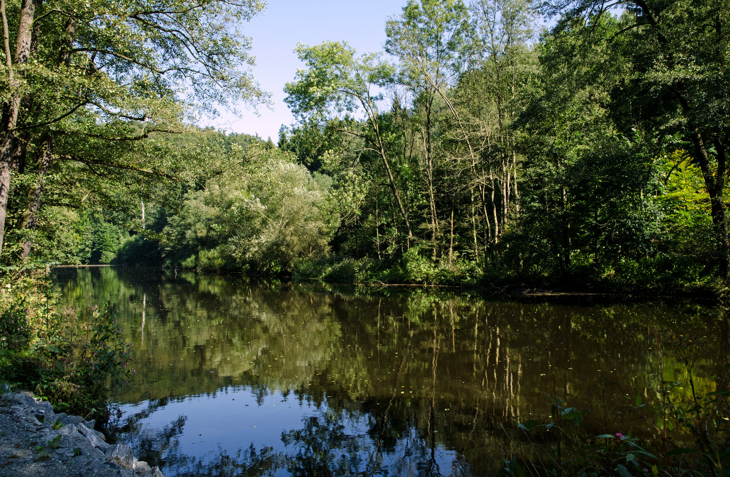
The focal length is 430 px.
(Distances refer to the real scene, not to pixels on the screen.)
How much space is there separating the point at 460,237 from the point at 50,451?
72.8 feet

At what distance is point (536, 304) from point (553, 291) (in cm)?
289

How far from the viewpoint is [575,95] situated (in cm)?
1559

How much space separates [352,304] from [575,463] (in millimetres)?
15964

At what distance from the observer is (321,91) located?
2217 centimetres

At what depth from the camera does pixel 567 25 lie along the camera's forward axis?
14844 mm

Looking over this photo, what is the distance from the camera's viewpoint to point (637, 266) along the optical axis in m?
15.7

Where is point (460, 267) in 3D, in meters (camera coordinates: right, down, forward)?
(5.04, 1.56, 22.61)

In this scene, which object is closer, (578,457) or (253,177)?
(578,457)

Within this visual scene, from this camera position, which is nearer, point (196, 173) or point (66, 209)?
point (196, 173)

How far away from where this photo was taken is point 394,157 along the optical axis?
2652 cm

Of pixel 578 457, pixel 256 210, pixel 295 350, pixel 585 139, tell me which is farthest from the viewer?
pixel 256 210

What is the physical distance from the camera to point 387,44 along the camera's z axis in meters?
22.1

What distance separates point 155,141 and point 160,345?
17.7ft

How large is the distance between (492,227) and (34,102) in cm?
2087

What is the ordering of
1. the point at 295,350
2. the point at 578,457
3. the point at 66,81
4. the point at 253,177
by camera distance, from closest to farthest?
the point at 578,457 < the point at 66,81 < the point at 295,350 < the point at 253,177

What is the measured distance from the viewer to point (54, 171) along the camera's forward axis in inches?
475

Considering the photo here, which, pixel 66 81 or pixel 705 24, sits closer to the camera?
pixel 66 81

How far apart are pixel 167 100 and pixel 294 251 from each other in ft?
74.1

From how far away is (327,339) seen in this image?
11273 millimetres

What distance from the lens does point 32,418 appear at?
4.32 m

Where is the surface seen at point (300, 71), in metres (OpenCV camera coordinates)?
(-3.46, -8.87, 22.66)

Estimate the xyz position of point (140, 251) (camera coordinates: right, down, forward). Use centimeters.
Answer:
(-3423, 205, 6494)
